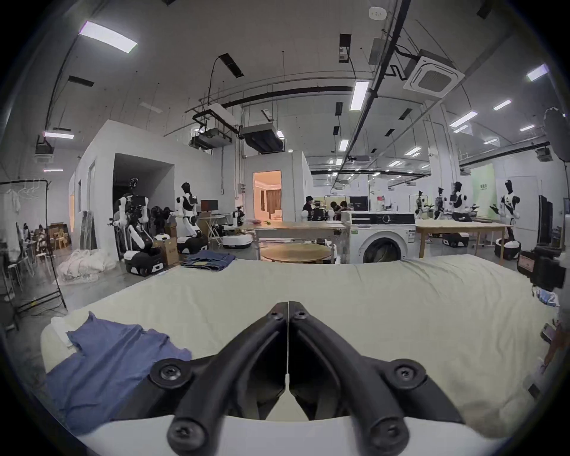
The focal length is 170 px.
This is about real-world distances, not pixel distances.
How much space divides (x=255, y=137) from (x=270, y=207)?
9.658 feet

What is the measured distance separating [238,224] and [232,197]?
2611mm

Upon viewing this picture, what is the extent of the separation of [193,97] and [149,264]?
6006 millimetres

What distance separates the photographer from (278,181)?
676.6 centimetres

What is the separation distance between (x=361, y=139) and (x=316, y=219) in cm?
782.8

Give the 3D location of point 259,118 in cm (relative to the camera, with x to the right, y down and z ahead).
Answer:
(-117.1, -493.5, 649.1)

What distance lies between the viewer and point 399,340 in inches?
11.17

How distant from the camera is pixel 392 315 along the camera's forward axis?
39.0cm

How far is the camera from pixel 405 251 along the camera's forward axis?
3.878ft

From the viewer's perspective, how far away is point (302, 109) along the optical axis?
600.7 centimetres

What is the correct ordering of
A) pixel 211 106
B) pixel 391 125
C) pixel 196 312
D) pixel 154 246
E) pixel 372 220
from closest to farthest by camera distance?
pixel 196 312 → pixel 372 220 → pixel 154 246 → pixel 211 106 → pixel 391 125

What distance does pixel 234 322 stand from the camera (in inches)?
16.28

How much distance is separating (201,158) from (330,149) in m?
6.420

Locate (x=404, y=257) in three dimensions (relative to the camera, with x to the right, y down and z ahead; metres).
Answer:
(1.005, 0.246, 1.191)

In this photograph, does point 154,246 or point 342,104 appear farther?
point 342,104

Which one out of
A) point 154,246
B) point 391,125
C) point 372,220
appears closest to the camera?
point 372,220

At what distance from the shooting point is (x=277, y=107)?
578.7 cm

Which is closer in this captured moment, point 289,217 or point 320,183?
point 289,217

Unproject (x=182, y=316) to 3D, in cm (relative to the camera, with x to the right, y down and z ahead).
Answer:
(-30.6, 26.4, 40.0)

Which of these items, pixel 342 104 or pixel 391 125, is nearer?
pixel 342 104

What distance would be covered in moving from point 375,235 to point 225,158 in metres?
6.133

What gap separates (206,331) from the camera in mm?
359

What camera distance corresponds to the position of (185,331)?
1.125 feet
